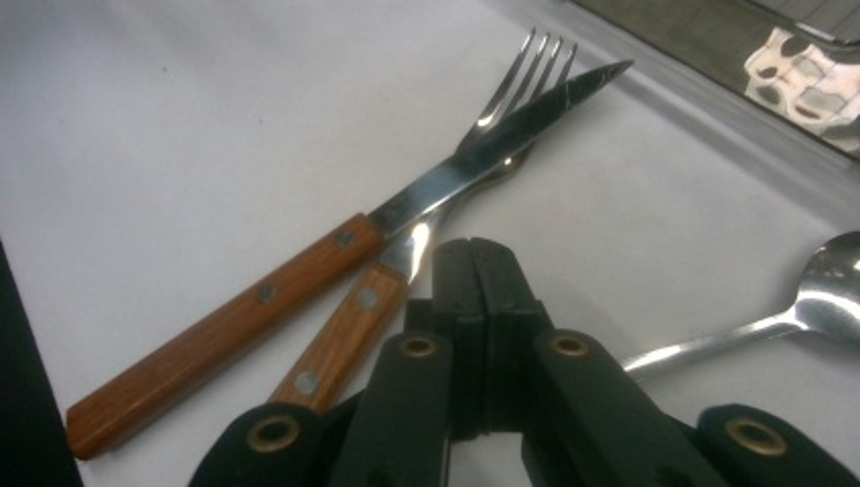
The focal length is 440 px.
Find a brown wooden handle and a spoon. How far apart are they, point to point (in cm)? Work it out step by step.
Brown wooden handle: at (114, 410), depth ≈ 11.6 cm
Spoon: at (822, 311), depth ≈ 12.2 cm
Difference in the image plane ≈ 19.5 cm
Depth difference = 12.2 − 11.6 = 0.6 cm
Distance = √(difference in the image plane² + depth difference²) = √(19.5² + 0.6²) = 19.5 cm
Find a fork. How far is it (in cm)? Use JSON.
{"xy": [311, 384], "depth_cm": 11.3}
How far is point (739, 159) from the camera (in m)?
0.148
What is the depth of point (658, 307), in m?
0.128
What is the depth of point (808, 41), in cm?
13.0
